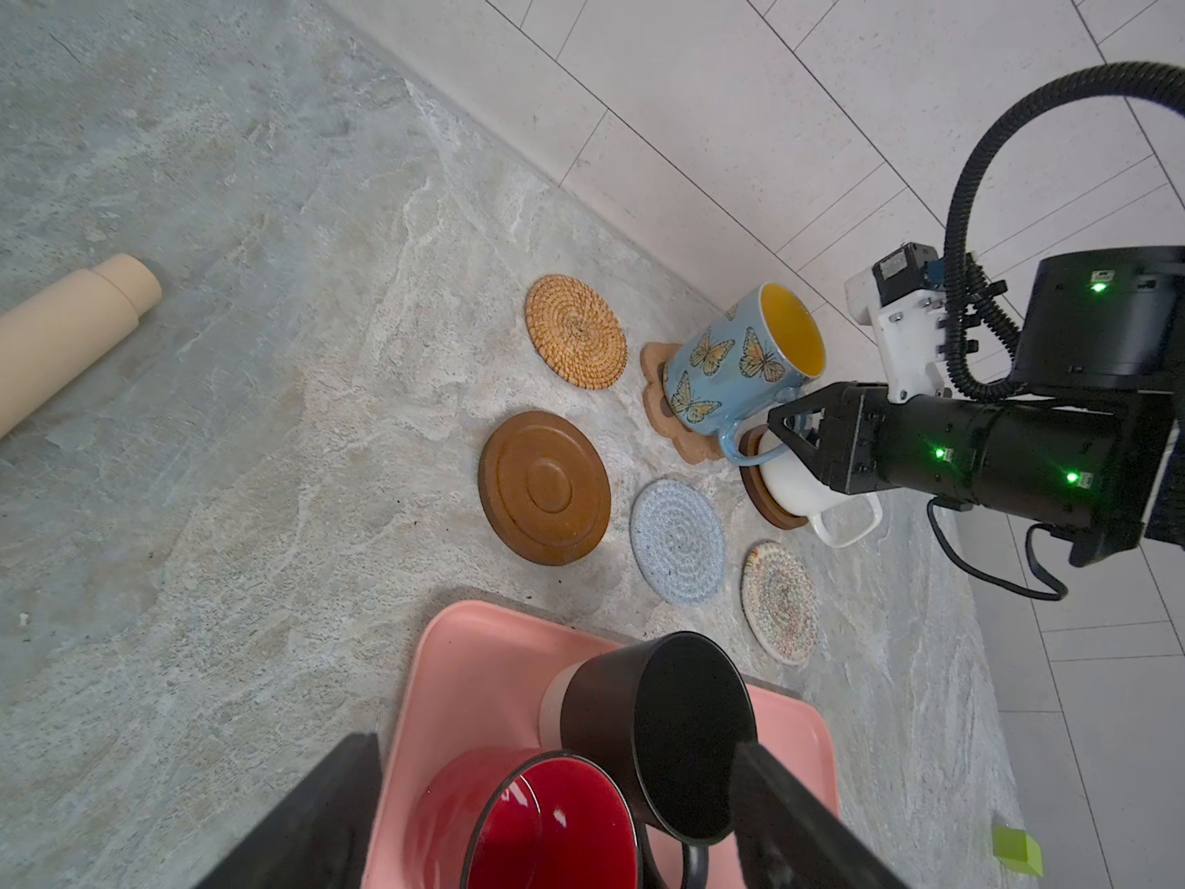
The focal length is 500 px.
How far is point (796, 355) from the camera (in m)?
0.437
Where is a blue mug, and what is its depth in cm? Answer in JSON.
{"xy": [751, 359], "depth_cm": 39.9}
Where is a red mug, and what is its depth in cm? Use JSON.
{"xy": [518, 819], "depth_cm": 28.0}
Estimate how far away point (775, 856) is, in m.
0.074
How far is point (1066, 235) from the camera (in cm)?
49.4
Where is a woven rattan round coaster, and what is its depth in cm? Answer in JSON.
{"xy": [578, 338], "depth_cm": 44.2}
